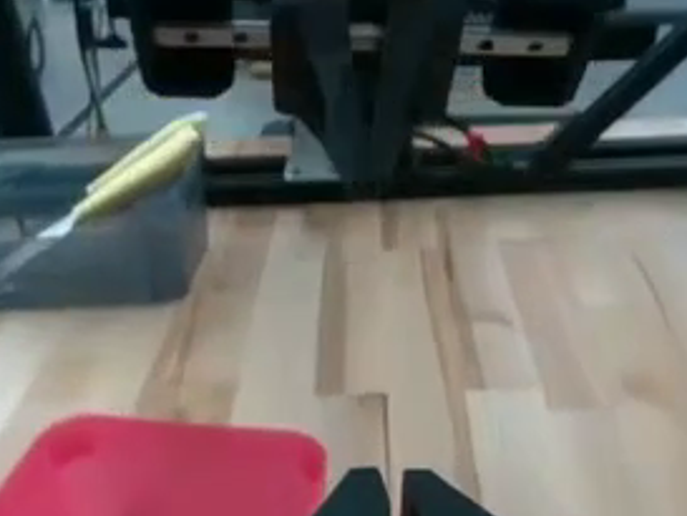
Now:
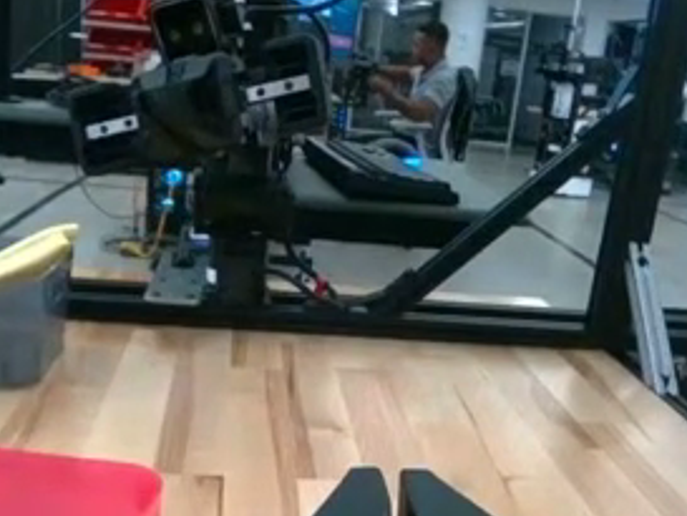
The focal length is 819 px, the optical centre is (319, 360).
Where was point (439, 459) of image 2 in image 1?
[619, 352]
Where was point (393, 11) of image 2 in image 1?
out of view
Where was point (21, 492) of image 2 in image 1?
[185, 460]
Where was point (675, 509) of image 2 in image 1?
out of view
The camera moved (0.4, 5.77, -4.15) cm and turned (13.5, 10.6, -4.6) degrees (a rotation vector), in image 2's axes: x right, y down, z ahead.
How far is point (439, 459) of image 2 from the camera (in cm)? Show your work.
Same point in image 1: (619, 352)
Lens distortion: small
Without the rotation = (619, 352) rotated by (-13.5, -10.6, 4.6) degrees = (454, 562)
Parallax in y = 562 - 459 = 103 px
Pixels from centre = 562 - 360 = 202 px
Depth = (focal length · move down - pixels from centre · move ahead) / parallax = (819 · 5.77 - 202 · (-4.15)) / 103 = (4725.63 - (-838.3)) / 103 = 5563.93 / 103 = 54.0 cm
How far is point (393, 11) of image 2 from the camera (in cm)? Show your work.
Same point in image 1: out of view, so can't triangulate
Depth by eye ≈ 410.2 cm
